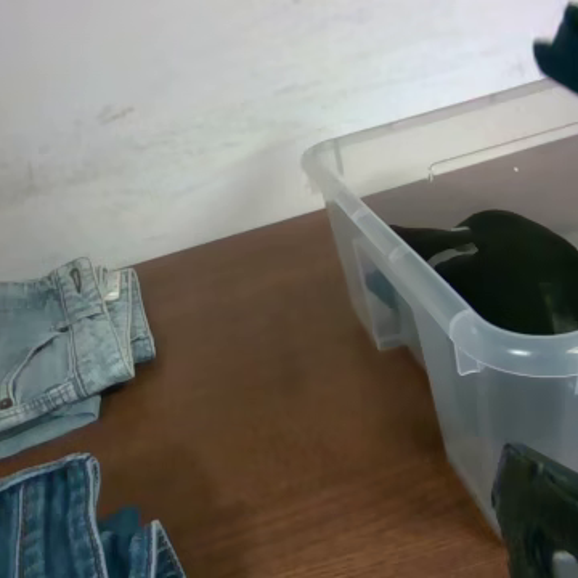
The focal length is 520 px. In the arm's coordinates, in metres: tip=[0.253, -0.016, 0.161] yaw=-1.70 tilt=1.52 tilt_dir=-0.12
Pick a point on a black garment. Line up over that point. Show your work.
Black garment: pixel (524, 278)
Spot straight below the gripper: below the image
Gap right in the image ≈ 0.144 m
Gap up in the image ≈ 0.204 m
Image right, in the arm's axes = (cos(yaw), sin(yaw)) = (cos(-1.70), sin(-1.70)) = (-0.129, -0.992)
Image up, in the arm's axes = (-sin(yaw), cos(yaw)) = (0.992, -0.129)
Move = gap right × image right + gap up × image up = 0.144 × (-0.129, -0.992) + 0.204 × (0.992, -0.129) = (0.184, -0.169) m
Target = tip + move = (0.253, -0.016) + (0.184, -0.169) = (0.437, -0.185) m
Length of the move = √(0.184² + (-0.169)²) = 0.250 m
Lined up before moving (within 0.02 m)? 0.250 ≥ 0.02, so no
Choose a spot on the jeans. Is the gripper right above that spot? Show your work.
Jeans: pixel (45, 339)
Spot straight below the gripper: below the image
Gap right in the image ≈ -0.221 m
Gap up in the image ≈ 0.322 m
Image right, in the arm's axes = (cos(yaw), sin(yaw)) = (cos(-1.70), sin(-1.70)) = (-0.129, -0.992)
Image up, in the arm's axes = (-sin(yaw), cos(yaw)) = (0.992, -0.129)
Move = gap right × image right + gap up × image up = -0.221 × (-0.129, -0.992) + 0.322 × (0.992, -0.129) = (0.348, 0.178) m
Target = tip + move = (0.253, -0.016) + (0.348, 0.178) = (0.601, 0.162) m
Length of the move = √(0.348² + 0.178²) = 0.391 m
Lined up (within 0.02 m)? 0.391 ≥ 0.02, so no
